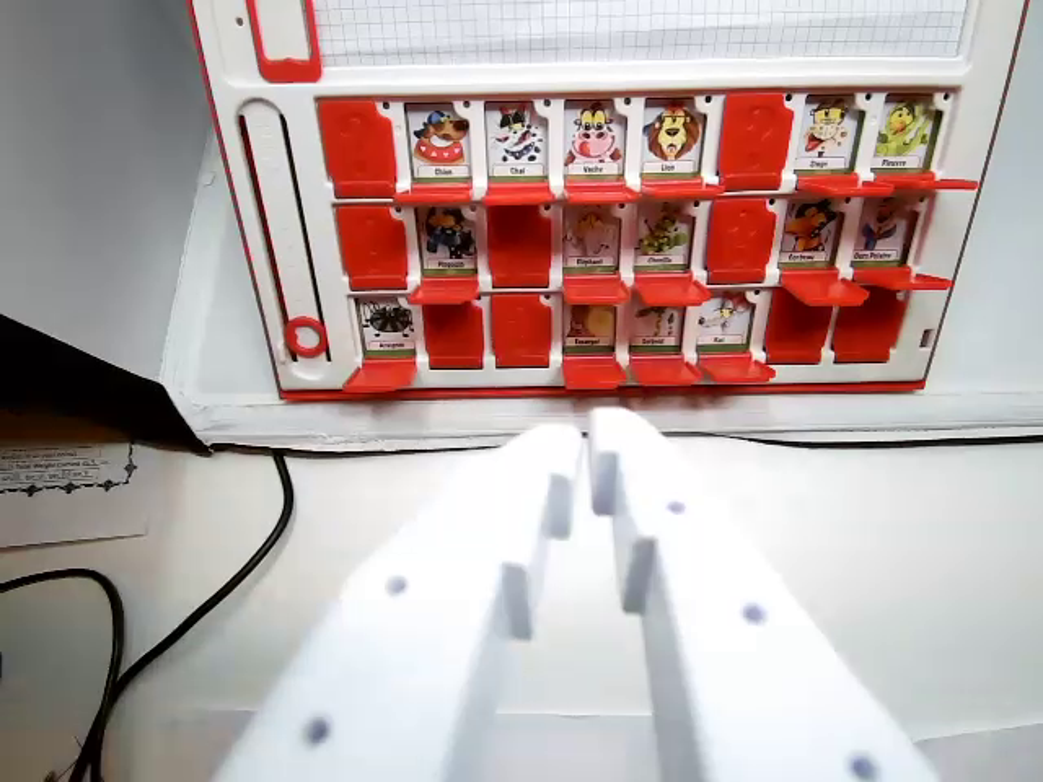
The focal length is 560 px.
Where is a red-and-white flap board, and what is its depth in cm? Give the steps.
Position in the image: (310, 245)
Edges: (233, 199), (975, 199)
Size in pixels = 975 - 233 = 742 px
Real size: about 31.0 cm
Distance from the camera = focal length * real size / size in pixels = 560 * 31.0 / 742 = 23.4 cm
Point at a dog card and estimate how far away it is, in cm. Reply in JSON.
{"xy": [439, 144], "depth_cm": 23.4}
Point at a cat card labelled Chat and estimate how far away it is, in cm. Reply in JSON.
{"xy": [517, 144], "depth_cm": 23.3}
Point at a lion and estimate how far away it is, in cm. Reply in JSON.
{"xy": [670, 140], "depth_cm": 23.4}
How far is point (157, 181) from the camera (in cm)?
28.5
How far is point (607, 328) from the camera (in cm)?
26.3
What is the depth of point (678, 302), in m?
0.233
